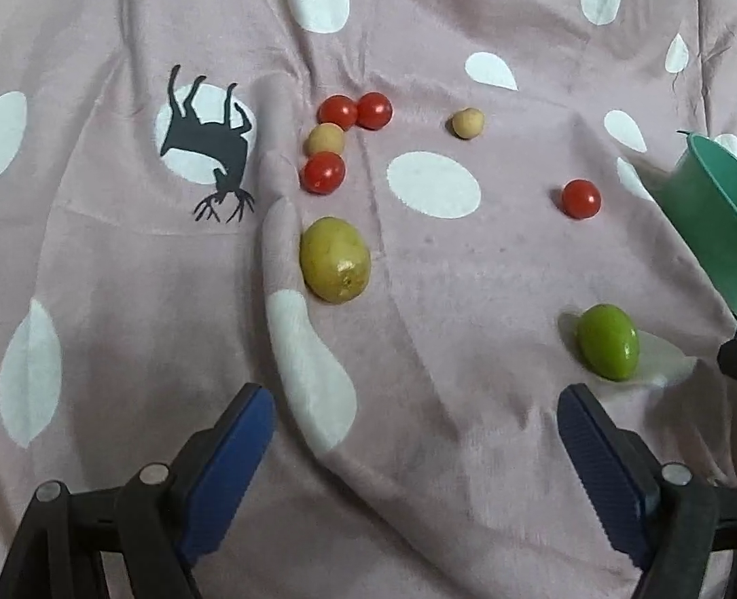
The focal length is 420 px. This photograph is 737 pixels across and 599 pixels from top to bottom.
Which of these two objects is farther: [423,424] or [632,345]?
[632,345]

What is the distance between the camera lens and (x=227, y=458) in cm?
8.7

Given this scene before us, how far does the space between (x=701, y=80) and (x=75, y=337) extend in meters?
0.74

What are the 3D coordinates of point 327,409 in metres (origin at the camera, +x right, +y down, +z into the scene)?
(-0.016, 0.040, 0.148)

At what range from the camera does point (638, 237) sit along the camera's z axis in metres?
0.27

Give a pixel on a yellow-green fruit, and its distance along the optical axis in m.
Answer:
[334,267], 0.190 m

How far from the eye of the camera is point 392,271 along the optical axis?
0.23m

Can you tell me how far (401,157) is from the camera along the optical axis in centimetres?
29.2

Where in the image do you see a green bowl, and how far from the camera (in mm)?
[733, 222], 216 mm

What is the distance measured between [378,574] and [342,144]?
0.25 metres

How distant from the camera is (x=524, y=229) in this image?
10.59 inches

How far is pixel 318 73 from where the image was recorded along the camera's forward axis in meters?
0.28

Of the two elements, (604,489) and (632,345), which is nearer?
(604,489)

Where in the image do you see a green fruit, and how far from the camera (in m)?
[608, 341], 0.191 m

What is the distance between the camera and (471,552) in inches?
4.61

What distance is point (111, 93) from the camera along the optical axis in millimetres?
206

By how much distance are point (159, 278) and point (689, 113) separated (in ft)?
2.16

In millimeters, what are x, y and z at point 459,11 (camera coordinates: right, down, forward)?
(80, -277, 324)

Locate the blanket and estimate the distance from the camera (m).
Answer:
(421, 5), 0.318 m

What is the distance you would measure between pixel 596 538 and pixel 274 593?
0.442ft
